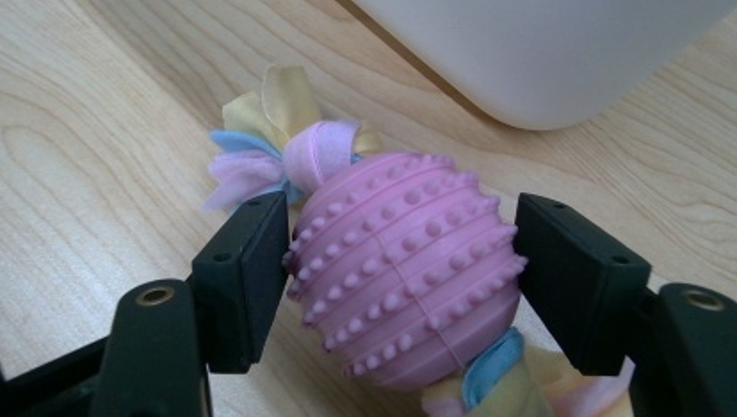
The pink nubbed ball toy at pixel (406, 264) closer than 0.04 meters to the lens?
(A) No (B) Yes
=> A
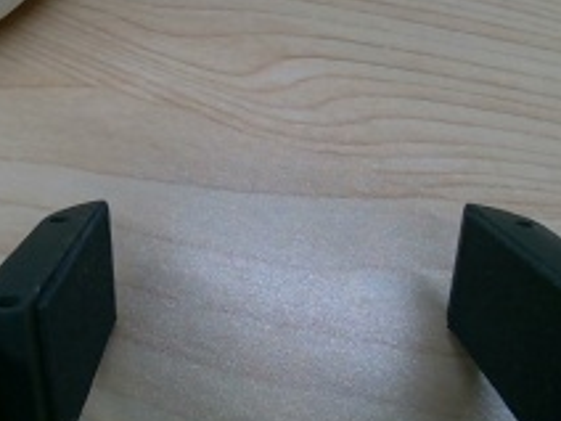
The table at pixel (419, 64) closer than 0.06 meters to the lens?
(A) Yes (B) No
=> B
